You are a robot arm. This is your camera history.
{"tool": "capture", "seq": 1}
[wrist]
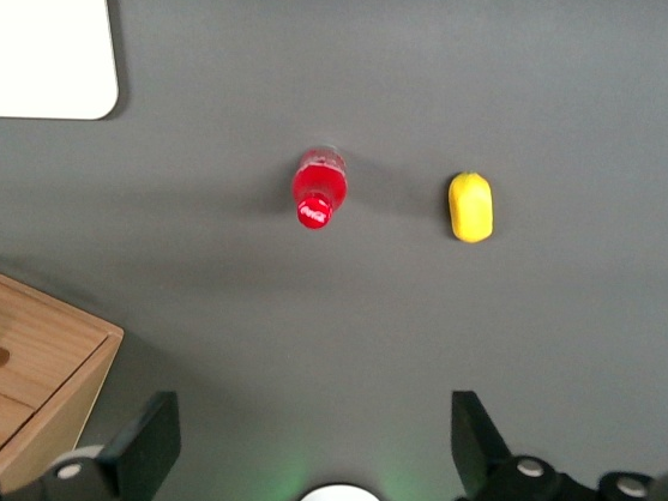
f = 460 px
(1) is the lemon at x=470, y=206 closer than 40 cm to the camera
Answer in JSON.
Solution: {"result": false}
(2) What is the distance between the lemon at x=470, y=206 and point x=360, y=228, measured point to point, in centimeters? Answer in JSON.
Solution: {"result_cm": 13.3}
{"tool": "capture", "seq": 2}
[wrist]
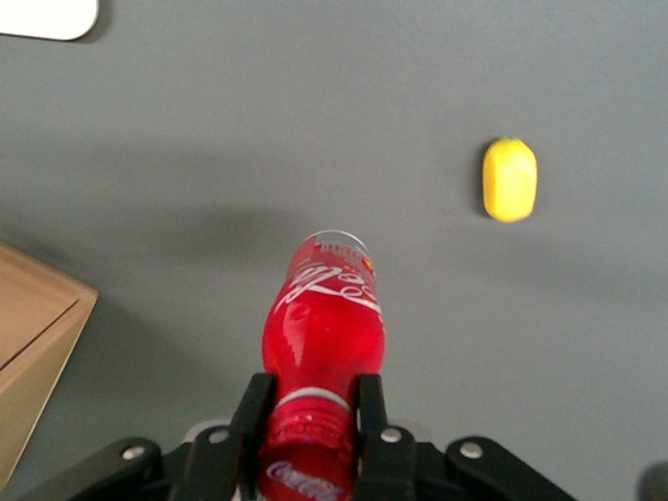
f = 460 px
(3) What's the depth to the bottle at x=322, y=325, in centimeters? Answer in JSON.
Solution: {"result_cm": 16.3}
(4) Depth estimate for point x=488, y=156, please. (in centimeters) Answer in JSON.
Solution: {"result_cm": 44.2}
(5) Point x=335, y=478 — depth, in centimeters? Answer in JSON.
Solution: {"result_cm": 11.6}
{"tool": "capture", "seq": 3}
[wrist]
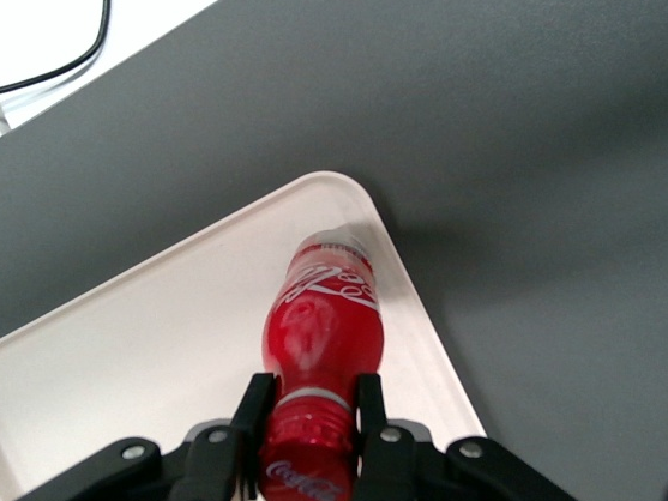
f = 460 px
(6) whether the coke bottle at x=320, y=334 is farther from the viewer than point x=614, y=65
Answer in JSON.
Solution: {"result": false}
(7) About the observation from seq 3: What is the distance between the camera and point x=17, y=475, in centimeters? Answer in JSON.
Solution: {"result_cm": 37.2}
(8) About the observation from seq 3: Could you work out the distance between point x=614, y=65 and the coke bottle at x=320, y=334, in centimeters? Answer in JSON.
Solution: {"result_cm": 24.0}
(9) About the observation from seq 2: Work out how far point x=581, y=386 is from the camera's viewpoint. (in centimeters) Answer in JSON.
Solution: {"result_cm": 58.3}
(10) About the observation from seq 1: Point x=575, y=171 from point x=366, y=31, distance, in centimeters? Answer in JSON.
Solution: {"result_cm": 28.9}
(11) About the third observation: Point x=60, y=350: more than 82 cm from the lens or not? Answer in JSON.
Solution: {"result": false}
